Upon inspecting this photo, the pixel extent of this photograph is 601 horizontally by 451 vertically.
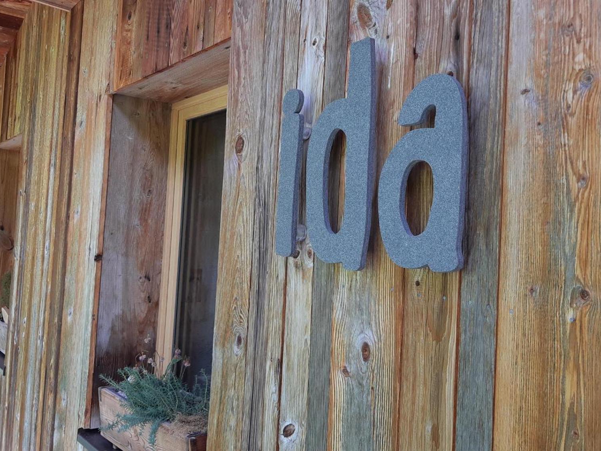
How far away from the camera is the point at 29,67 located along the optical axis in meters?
3.10

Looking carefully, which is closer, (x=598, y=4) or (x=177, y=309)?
(x=598, y=4)

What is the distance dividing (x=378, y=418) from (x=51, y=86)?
7.40 feet

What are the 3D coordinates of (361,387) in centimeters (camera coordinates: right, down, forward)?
(11, 29, 110)

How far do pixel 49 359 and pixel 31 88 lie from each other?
1.41m

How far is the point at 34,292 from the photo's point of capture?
2.66 meters

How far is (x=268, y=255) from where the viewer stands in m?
1.36

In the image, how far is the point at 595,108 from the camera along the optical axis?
820mm

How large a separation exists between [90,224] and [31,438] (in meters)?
1.06

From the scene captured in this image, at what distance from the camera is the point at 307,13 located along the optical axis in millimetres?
1321

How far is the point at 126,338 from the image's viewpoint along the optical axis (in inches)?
83.7

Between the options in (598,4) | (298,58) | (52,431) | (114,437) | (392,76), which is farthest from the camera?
(52,431)

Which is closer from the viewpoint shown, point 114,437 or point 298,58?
point 298,58

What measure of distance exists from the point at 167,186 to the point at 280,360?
1.10m

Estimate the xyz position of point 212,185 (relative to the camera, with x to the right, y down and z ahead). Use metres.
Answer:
(-0.30, -0.13, 2.02)

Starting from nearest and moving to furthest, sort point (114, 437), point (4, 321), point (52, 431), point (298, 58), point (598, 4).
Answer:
point (598, 4) → point (298, 58) → point (114, 437) → point (52, 431) → point (4, 321)

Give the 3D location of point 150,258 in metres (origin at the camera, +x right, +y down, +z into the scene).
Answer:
(-0.55, 0.12, 2.18)

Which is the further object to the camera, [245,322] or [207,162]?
[207,162]

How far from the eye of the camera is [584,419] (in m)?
0.80

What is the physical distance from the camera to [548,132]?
867mm

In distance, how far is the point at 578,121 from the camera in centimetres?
84

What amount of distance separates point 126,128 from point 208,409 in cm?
103

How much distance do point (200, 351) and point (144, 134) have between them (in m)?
0.81
